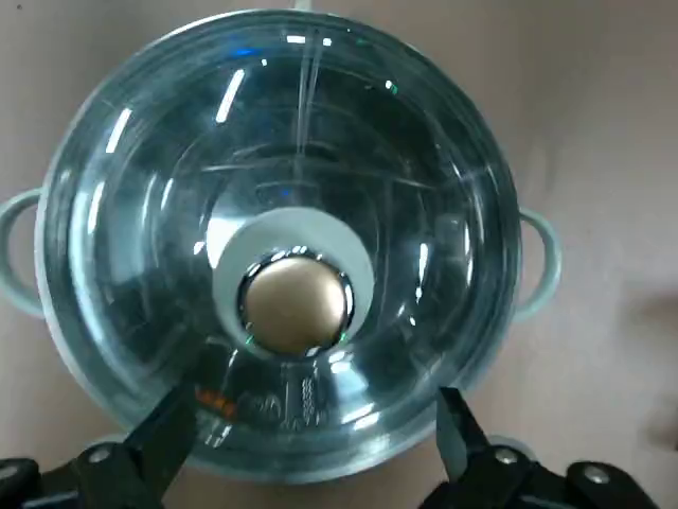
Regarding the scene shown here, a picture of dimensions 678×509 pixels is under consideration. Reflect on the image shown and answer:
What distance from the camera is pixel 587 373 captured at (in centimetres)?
39.5

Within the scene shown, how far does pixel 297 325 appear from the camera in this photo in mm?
148

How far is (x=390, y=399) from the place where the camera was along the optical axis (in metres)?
0.251

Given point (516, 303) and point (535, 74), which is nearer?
point (516, 303)

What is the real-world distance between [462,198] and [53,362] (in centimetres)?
34.6

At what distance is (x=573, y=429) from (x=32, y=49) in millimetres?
566

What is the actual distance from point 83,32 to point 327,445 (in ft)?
1.090

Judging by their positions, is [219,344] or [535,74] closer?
[219,344]

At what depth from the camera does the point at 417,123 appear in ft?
0.713

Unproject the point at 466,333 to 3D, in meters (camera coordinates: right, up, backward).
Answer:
(0.073, -0.043, -0.239)

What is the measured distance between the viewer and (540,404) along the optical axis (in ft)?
1.297

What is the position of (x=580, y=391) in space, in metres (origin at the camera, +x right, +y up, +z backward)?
(0.233, -0.128, -0.397)

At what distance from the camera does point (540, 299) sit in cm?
24.7

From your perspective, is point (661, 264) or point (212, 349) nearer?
point (212, 349)

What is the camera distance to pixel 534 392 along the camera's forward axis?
39.2cm

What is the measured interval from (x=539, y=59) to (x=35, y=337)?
471mm

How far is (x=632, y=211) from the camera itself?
36.8 cm
